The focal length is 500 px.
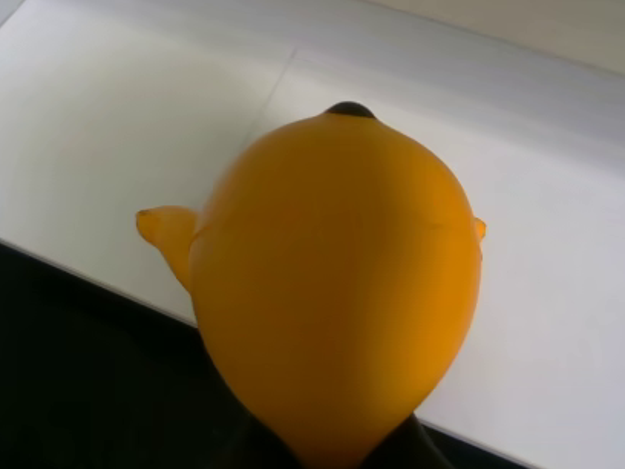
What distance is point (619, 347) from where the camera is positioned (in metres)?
0.193

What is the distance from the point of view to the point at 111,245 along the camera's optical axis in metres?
0.213

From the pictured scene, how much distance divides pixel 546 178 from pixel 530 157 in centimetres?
1.3

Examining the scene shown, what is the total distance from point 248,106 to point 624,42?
183 mm

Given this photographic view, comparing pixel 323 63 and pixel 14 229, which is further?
pixel 323 63

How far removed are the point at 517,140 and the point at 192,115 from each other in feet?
0.515

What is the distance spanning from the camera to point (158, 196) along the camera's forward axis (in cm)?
22.4

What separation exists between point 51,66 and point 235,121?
0.356 feet

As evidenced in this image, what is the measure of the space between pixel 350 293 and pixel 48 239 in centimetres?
18.8

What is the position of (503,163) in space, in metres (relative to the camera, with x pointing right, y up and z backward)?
(0.088, 0.033, -0.231)

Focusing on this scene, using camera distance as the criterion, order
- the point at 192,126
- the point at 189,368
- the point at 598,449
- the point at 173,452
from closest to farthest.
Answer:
1. the point at 598,449
2. the point at 192,126
3. the point at 173,452
4. the point at 189,368

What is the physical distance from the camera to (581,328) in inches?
7.73

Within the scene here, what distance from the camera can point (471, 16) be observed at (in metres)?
0.260

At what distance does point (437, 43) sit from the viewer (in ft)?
0.865

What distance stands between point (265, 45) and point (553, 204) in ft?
0.538

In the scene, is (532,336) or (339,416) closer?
(339,416)

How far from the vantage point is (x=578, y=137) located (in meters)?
0.237

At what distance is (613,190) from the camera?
0.224m

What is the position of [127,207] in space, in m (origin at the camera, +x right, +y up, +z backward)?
(-0.083, 0.012, -0.221)

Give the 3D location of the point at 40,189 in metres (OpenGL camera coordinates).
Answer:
(-0.126, 0.021, -0.226)

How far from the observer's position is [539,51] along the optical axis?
0.854 feet

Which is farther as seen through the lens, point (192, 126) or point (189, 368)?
point (189, 368)

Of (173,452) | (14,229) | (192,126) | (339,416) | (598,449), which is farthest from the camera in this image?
(173,452)
